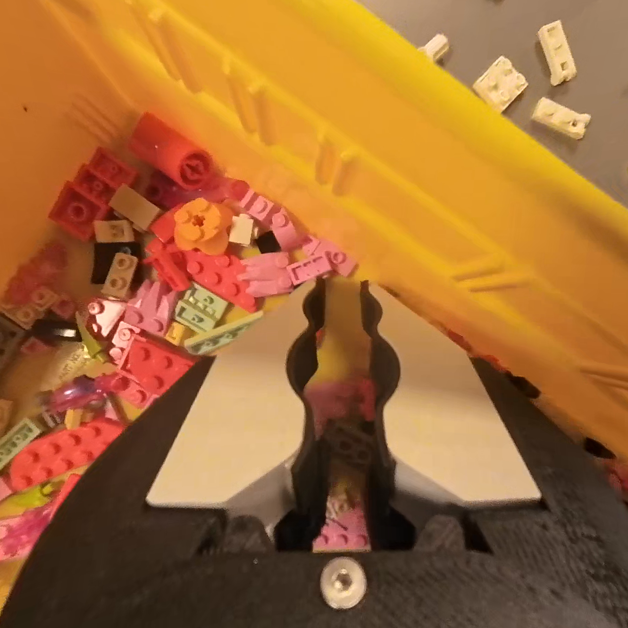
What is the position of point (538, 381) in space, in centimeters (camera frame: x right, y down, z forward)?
(8.7, 2.7, 13.8)

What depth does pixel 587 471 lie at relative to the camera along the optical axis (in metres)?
0.063

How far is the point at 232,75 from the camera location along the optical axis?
83 mm

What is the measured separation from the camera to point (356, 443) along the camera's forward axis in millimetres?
151

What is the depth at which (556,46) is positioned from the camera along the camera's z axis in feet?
0.485

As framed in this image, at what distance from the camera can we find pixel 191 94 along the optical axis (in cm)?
10.6

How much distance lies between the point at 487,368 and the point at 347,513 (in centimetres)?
9.8

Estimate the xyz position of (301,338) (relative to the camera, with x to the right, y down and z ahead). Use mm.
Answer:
(-3, 7, 102)

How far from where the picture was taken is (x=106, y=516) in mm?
64

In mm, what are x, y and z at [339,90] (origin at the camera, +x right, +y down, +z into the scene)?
(5, -38, 66)

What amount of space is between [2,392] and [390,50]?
0.179 m

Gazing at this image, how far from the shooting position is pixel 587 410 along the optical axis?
13.0cm

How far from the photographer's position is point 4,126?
0.390 ft

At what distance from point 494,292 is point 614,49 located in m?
0.143

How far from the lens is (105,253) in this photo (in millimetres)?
152
